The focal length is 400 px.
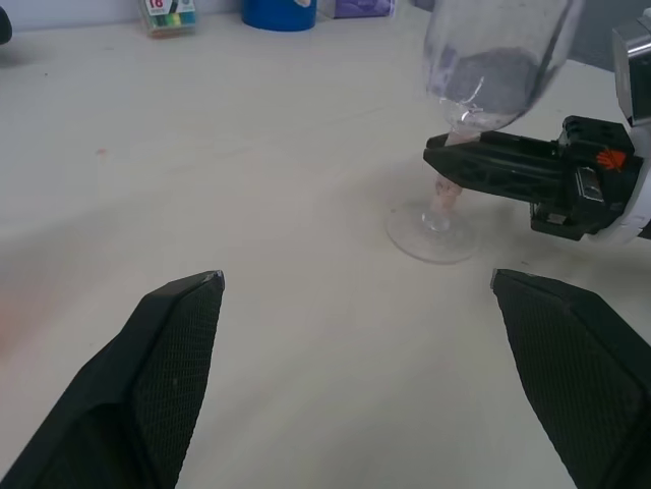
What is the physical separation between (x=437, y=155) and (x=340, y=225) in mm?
80

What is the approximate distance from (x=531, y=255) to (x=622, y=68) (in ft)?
0.406

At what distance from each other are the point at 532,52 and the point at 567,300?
14.7 centimetres

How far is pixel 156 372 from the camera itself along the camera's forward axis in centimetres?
6.5

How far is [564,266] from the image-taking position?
270 mm

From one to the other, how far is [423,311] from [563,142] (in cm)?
12.2

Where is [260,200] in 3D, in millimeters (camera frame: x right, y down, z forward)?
(-47, -35, 292)

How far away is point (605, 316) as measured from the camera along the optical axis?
2.79 inches

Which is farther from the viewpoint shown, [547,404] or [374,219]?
[374,219]

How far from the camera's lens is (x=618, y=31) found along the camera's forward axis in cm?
19.2

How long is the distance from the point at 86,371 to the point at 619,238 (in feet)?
0.803

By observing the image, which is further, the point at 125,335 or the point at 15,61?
the point at 15,61

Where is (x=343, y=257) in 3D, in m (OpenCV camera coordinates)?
(0.011, 0.006, 0.258)

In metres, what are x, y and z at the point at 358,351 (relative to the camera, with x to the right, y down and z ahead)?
(0.017, 0.053, 0.205)

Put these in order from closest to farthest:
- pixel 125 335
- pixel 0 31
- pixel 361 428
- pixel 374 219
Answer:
pixel 125 335 → pixel 361 428 → pixel 374 219 → pixel 0 31

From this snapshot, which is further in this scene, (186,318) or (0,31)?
(0,31)

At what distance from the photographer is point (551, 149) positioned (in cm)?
22.6

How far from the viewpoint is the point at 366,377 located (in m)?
0.195

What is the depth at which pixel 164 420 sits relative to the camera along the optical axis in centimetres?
6.7

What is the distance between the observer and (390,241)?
0.273 m

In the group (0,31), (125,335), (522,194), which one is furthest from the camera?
(0,31)

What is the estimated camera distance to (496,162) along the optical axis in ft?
0.731

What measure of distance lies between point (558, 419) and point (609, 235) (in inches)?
7.02
